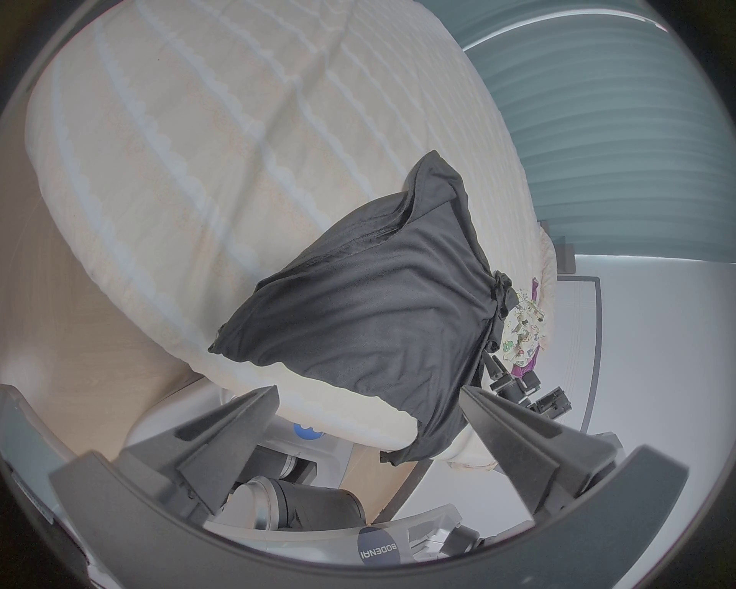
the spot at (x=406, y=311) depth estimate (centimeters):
25.7
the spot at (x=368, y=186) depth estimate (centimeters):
21.8
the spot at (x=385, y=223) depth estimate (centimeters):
22.0
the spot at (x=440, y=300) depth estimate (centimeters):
30.0
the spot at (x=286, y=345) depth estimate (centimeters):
16.1
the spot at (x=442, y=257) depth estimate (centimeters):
30.1
